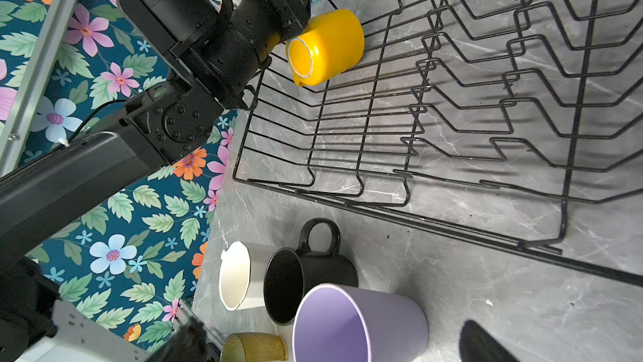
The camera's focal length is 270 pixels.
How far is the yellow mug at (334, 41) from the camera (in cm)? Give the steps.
True span ≈ 11.8 cm
Edge pixels: (289, 64), (362, 28)
Apparent span = sqrt((362 - 289)^2 + (64 - 28)^2) = 81 px
Distance = focal length * true span / apparent span = 270 * 11.8 / 81 = 39.3 cm
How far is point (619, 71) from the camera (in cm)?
22.5
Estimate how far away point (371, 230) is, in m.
0.37
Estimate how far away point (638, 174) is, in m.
0.21
